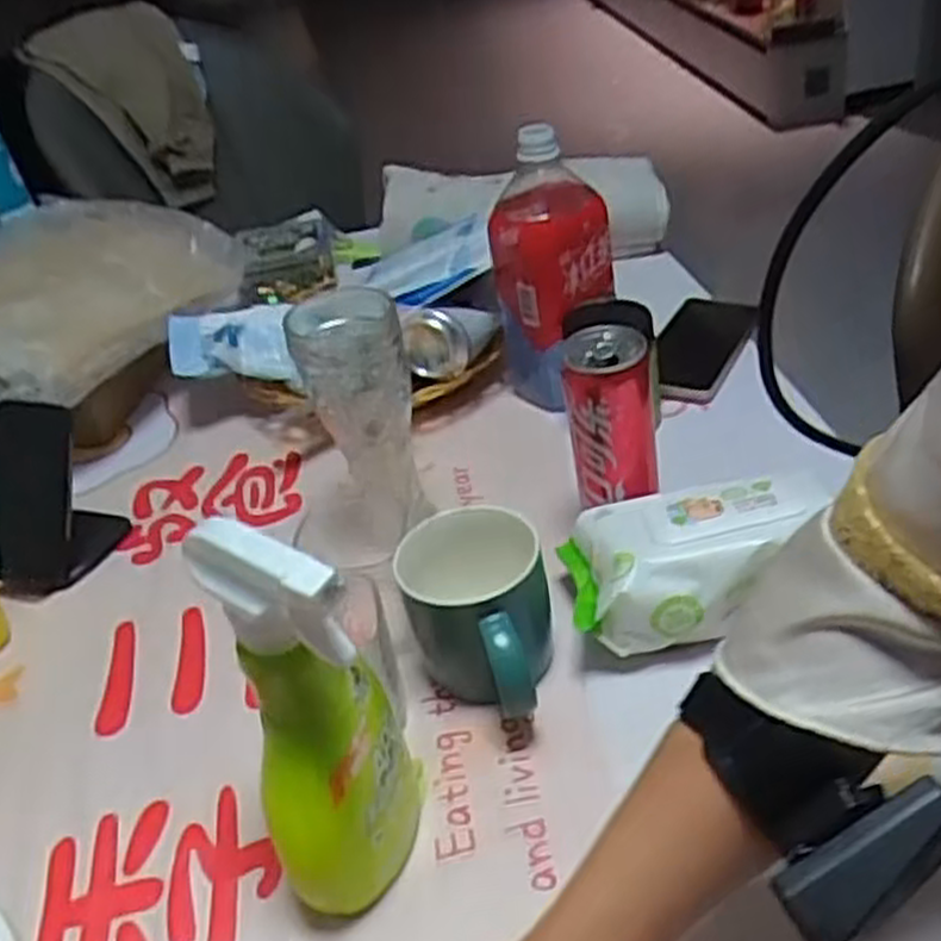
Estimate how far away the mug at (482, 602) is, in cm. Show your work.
Edges: (504, 508), (504, 724)
Real size ≈ 12.6 cm
Size in pixels = 724 − 508 = 216 px
Focal length ≈ 950 px
Depth = focal length × real size ÷ size in pixels = 950 × 12.6 ÷ 216 = 55.4 cm
